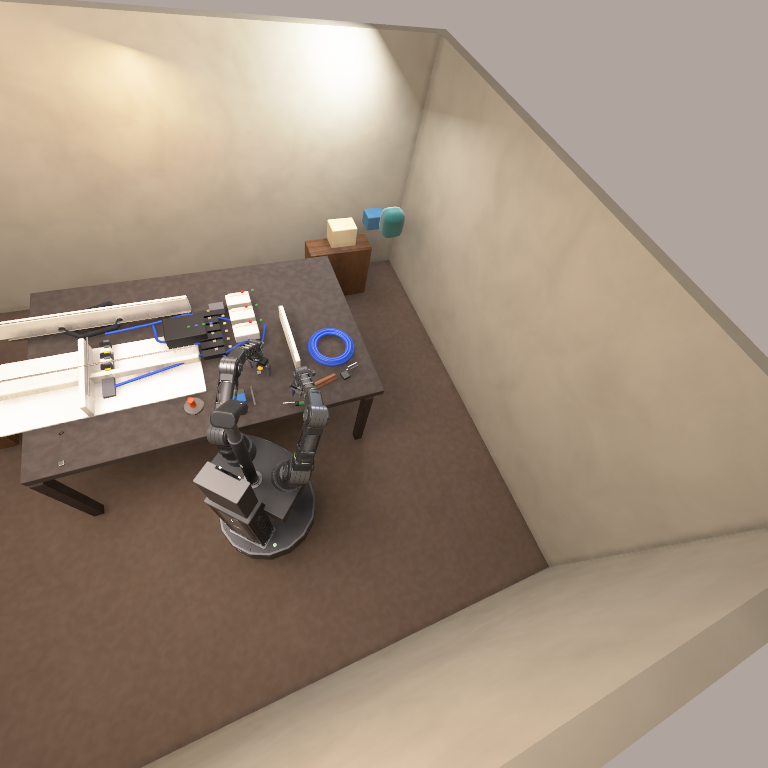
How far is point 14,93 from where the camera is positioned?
2.020 m

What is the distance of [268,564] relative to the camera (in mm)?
2451

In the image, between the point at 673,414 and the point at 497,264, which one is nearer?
the point at 673,414

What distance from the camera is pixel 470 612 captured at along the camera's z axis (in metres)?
2.283

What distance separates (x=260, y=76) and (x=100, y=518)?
294.8 cm

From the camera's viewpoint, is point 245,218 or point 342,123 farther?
point 245,218

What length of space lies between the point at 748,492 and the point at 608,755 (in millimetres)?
1272

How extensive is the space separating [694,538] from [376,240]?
131.31 inches

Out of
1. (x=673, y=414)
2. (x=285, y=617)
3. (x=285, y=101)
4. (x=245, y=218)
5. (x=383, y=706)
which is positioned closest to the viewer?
(x=383, y=706)

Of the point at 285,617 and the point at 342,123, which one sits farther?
the point at 342,123

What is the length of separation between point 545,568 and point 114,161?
4.006 metres

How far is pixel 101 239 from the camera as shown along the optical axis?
282.5 centimetres

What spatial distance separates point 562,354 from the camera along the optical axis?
7.114 ft

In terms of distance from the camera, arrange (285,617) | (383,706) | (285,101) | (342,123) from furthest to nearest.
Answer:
1. (342,123)
2. (285,101)
3. (285,617)
4. (383,706)

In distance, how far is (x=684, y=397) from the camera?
63.23 inches

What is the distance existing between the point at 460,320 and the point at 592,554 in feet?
6.058

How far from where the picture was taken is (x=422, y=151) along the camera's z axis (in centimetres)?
301.5

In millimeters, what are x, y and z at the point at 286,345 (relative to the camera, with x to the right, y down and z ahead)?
(-633, -250, 2467)

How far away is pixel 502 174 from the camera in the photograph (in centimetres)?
227.5

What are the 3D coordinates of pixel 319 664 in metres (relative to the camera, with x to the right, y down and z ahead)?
(-0.379, 1.650, 2.234)

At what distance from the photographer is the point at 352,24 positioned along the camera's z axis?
2322 mm

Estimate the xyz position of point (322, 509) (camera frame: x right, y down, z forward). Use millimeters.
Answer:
(-434, 885, 2680)

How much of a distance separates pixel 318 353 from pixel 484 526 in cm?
174.8
